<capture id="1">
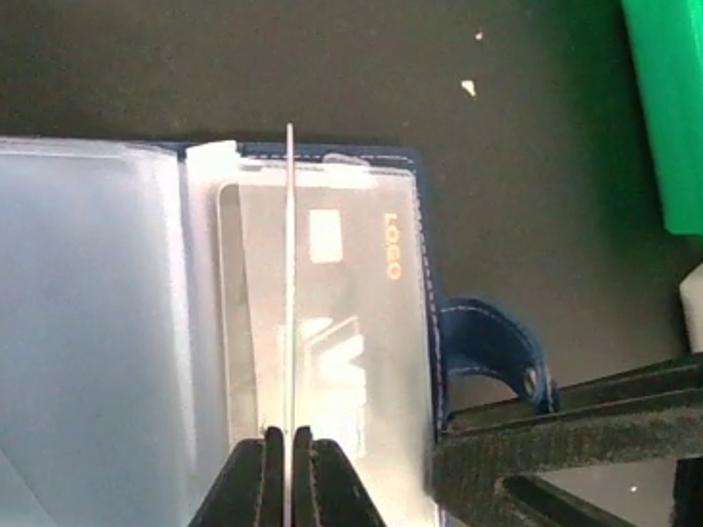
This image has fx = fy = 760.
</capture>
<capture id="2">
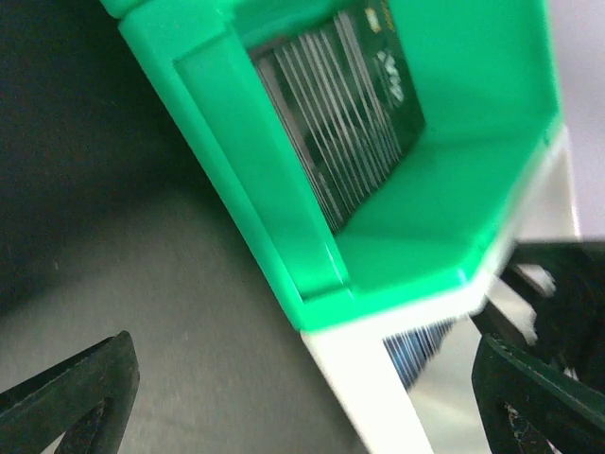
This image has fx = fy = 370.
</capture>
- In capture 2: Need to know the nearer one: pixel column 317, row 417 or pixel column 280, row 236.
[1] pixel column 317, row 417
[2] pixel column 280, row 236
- 2
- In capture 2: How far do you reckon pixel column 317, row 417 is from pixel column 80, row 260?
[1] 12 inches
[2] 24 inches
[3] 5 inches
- 3
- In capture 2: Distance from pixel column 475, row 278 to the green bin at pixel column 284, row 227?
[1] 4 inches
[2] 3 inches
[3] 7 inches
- 2
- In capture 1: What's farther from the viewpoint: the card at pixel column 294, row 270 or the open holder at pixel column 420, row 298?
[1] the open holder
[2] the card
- 1
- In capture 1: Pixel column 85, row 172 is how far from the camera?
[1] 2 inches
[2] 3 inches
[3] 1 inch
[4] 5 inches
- 4
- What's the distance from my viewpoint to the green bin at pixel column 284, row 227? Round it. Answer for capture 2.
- 5 inches
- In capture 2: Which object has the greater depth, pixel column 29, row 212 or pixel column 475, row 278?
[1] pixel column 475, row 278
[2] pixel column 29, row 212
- 1
